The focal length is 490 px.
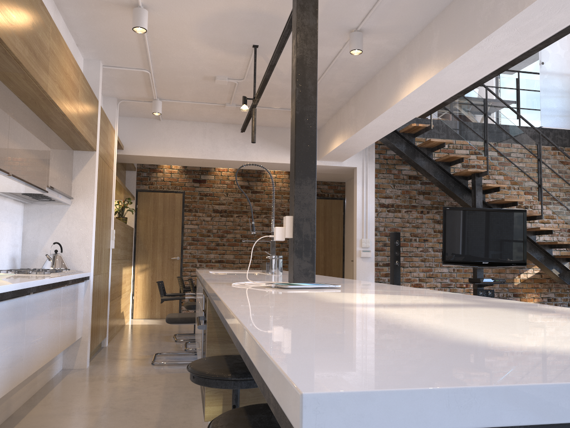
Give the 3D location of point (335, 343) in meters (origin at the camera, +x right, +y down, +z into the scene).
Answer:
(0.06, 0.16, 0.63)

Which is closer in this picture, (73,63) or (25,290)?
(25,290)

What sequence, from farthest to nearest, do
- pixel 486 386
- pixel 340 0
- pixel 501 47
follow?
pixel 340 0 > pixel 501 47 > pixel 486 386

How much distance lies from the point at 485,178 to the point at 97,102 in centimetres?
568

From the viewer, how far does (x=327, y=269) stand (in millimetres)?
8763

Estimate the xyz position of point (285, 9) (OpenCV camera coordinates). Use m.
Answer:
(0.00, -1.58, 3.68)

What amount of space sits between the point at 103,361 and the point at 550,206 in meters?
5.85

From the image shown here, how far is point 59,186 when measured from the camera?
13.5 ft

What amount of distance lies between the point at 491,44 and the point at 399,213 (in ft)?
13.7

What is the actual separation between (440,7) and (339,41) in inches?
35.2

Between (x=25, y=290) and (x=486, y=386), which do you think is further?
(x=25, y=290)

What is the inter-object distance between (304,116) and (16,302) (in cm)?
188

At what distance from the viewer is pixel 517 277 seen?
754 cm

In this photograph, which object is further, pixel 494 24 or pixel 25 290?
pixel 494 24

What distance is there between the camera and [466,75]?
147 inches

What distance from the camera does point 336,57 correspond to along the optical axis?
14.8 feet

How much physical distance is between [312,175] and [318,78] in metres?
3.16

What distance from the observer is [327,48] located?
435 centimetres

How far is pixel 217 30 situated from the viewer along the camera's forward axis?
4.04 meters

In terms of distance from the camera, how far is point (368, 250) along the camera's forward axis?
707 cm

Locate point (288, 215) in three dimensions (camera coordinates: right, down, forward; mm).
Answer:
(54, -109, 8702)

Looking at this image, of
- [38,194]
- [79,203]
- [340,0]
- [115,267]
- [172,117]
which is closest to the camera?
[340,0]

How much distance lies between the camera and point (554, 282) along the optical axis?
25.1 ft
